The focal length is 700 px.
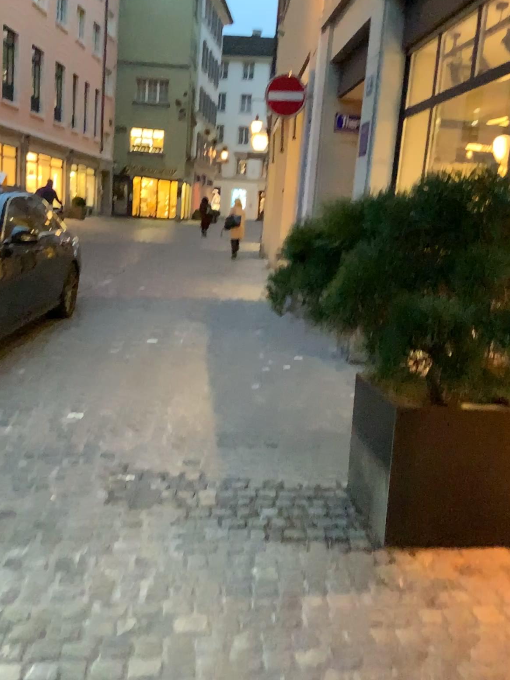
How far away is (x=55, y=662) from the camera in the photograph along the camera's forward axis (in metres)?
2.02

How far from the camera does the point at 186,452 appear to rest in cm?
388

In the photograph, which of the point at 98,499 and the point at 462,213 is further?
the point at 98,499

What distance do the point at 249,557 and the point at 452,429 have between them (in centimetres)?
94

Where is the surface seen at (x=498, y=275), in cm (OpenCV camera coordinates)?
(88, -23, 251)

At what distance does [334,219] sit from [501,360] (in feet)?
2.99

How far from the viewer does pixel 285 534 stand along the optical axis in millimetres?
2930

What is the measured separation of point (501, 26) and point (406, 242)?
7.52 ft

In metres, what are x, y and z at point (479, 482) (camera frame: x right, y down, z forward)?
(0.89, 0.57, 2.78)

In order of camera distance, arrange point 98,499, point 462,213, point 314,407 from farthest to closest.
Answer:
point 314,407
point 98,499
point 462,213

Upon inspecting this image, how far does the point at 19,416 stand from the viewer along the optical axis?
4.39m

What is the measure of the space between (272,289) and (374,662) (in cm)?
144

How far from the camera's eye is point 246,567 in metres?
2.64

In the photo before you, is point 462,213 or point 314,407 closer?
point 462,213

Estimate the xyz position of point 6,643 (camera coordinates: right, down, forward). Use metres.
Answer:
(-0.75, 0.92, 2.10)

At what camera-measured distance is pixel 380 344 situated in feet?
8.00

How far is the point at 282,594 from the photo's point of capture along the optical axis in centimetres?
247

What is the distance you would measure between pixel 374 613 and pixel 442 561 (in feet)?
1.77

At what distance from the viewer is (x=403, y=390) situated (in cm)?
241

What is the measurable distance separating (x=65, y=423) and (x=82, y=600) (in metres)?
2.05

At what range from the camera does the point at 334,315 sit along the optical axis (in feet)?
8.42

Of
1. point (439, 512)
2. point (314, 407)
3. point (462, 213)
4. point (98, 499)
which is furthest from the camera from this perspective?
point (314, 407)

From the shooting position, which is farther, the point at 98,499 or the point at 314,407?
the point at 314,407
